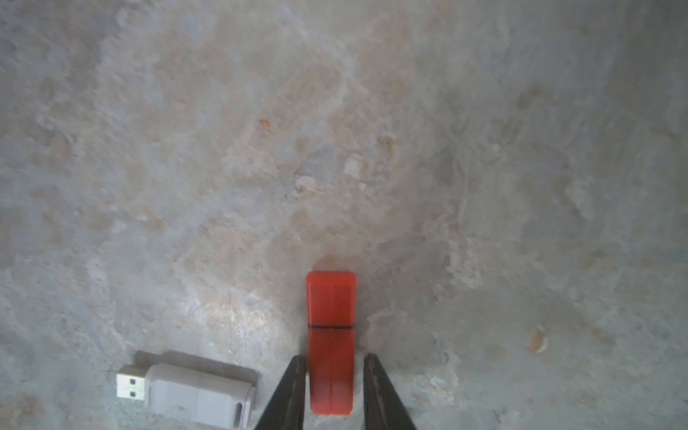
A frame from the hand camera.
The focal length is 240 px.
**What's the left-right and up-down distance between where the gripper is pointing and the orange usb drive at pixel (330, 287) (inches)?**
Left: 0.1 in, up: 1.4 in

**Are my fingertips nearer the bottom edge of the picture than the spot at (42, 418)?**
No

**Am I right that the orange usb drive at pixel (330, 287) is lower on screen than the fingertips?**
No

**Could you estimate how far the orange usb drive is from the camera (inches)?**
3.2 in

